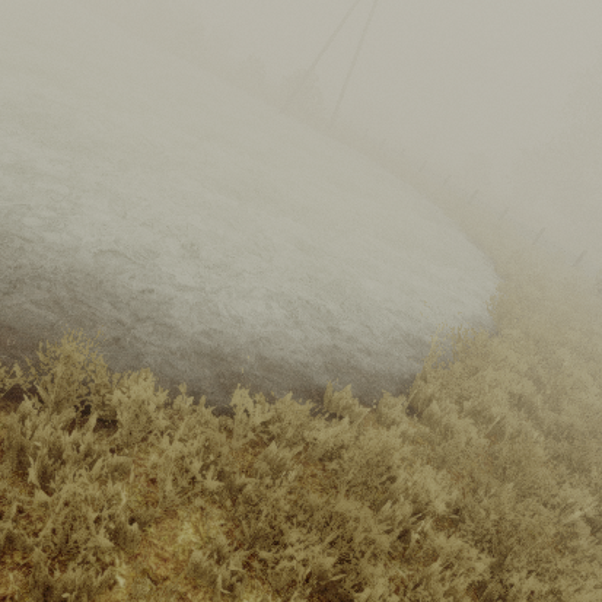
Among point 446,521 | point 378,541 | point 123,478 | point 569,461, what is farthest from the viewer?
point 569,461

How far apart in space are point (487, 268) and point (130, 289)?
13.1 metres

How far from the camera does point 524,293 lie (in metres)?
12.8

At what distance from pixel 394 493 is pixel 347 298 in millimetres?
4804

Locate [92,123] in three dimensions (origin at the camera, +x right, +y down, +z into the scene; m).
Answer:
(-5.10, -4.30, 11.79)

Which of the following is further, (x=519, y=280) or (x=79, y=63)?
(x=79, y=63)

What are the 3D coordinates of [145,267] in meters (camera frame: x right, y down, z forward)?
(-2.08, -0.43, 6.28)

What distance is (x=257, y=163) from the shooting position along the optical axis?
1581 centimetres

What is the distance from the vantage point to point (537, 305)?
12.7m

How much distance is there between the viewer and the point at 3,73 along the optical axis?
1242 centimetres

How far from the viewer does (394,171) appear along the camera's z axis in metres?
29.7

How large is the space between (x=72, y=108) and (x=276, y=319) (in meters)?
9.39

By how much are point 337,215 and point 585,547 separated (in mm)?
11181

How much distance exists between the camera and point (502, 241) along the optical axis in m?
19.6

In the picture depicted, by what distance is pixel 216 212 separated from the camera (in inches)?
384

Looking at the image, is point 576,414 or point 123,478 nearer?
point 123,478

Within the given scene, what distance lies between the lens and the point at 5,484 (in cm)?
284

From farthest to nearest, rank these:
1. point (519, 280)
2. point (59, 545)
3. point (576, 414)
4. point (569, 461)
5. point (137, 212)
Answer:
point (519, 280) → point (137, 212) → point (576, 414) → point (569, 461) → point (59, 545)

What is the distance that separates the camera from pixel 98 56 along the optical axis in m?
22.2

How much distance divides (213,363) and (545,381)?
5507 millimetres

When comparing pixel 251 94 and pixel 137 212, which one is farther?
pixel 251 94
